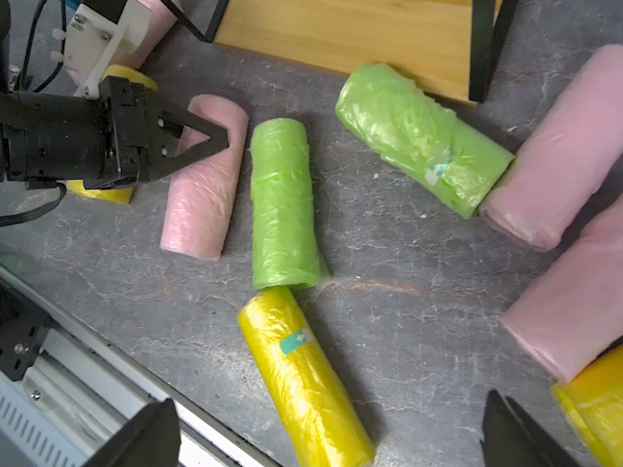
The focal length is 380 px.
To crop the yellow roll at (335,449) out of the photo while keeping the green roll at (406,126), which edge should you trim from: bottom or top? bottom
Which side of the green roll at (406,126) is its near side to the gripper, right or left, as the camera sees it? left
